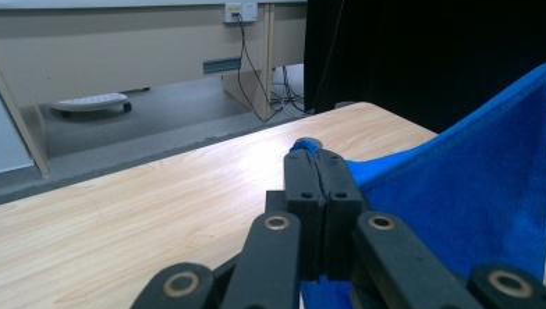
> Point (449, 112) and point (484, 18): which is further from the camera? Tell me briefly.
Point (449, 112), it's more distant.
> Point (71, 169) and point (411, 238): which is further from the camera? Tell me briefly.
Point (71, 169), it's more distant.
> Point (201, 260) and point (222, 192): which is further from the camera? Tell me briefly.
Point (222, 192), it's more distant.
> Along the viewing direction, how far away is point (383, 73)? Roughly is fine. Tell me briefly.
Its depth is about 59 inches.
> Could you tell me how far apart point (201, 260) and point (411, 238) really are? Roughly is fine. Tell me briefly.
Looks like 12 inches.
